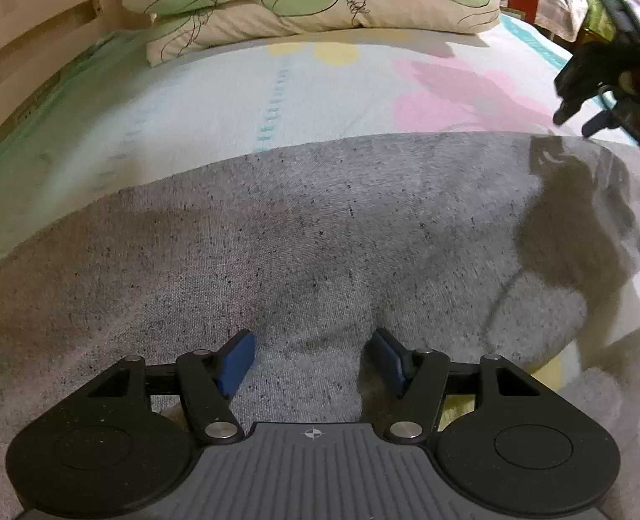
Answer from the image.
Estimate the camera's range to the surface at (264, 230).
about 17.9 centimeters
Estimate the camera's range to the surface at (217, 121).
about 28.2 centimeters
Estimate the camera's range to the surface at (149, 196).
about 19.9 centimeters
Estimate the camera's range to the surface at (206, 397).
about 7.2 centimeters
